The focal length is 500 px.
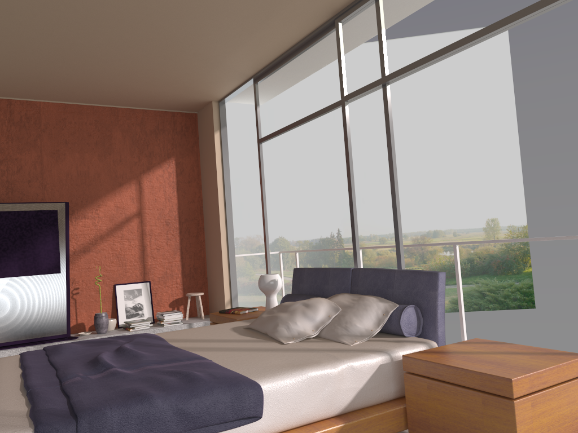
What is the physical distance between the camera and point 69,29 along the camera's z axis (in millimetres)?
4326

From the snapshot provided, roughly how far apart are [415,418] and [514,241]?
195 cm

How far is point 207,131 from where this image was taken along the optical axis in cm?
687

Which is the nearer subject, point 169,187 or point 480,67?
point 169,187

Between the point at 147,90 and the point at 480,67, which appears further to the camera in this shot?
the point at 480,67

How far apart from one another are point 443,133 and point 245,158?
926 cm

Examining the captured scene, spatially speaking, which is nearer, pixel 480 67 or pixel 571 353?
pixel 571 353

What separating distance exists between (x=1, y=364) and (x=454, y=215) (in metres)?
21.5

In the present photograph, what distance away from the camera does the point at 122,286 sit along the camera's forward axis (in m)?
6.44

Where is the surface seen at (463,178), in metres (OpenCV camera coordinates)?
(7.81, -1.71, 22.45)

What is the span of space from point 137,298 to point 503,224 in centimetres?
1935

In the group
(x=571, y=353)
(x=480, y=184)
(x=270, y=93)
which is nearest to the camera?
(x=571, y=353)

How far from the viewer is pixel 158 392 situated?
2.04 metres

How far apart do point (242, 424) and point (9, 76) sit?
4837 mm

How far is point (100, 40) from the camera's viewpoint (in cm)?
461

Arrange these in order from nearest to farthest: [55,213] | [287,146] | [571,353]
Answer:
[571,353] < [55,213] < [287,146]

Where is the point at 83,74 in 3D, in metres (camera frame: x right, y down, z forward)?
(-2.22, -1.54, 5.39)

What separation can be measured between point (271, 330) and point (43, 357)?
4.62 ft

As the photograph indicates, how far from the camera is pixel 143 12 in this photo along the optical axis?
13.5 feet

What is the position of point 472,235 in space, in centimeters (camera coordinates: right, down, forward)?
(817, 87, 2227)

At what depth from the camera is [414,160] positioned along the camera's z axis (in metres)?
22.8

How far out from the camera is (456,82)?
22.7m

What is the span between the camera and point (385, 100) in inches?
156
